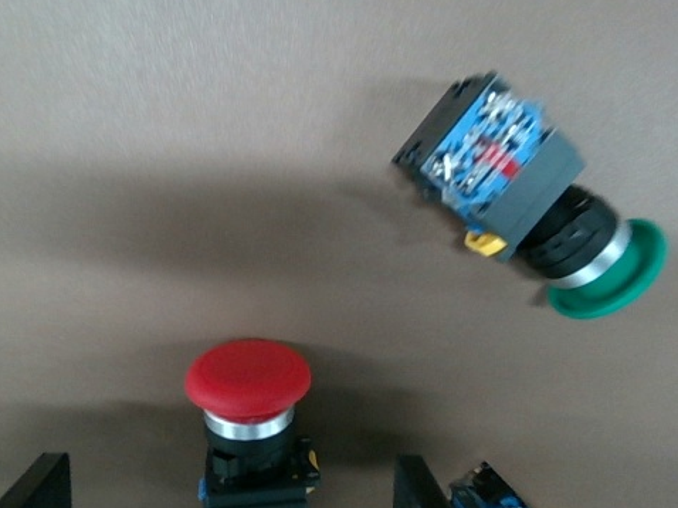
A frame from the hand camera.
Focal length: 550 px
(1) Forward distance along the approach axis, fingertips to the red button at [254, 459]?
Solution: 0.2 inches
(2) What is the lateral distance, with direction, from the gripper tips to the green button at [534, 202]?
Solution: 3.4 inches right
